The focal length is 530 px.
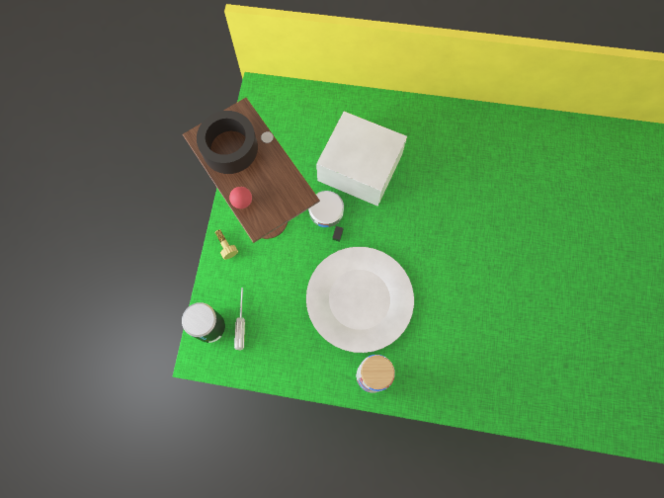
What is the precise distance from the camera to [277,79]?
1.408 meters

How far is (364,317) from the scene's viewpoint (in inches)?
48.02

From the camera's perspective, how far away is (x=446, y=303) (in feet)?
4.047

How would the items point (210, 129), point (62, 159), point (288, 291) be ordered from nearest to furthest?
point (210, 129)
point (288, 291)
point (62, 159)

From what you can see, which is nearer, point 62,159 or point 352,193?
point 352,193

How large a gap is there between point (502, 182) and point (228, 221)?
2.244 feet

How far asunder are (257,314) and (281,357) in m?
0.113

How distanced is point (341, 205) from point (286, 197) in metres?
0.299

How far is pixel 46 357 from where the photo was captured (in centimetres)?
184.6

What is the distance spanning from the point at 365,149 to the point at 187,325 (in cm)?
56.9

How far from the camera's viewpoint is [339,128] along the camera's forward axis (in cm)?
125.7

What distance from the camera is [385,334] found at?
120.1cm

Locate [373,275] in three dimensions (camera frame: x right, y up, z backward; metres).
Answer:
(0.099, -0.062, -1.249)

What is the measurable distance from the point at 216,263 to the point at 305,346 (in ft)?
0.963

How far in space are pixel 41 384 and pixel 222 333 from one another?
1.032m

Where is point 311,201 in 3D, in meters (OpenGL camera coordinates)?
(-0.038, 0.090, -0.986)

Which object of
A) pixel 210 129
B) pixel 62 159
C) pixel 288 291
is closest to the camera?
pixel 210 129

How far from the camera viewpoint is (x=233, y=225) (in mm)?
1288

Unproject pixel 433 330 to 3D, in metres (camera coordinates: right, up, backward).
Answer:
(0.231, -0.187, -1.216)

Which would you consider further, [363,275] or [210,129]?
[363,275]

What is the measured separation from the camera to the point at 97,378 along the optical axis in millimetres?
1825

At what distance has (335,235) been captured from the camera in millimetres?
1264
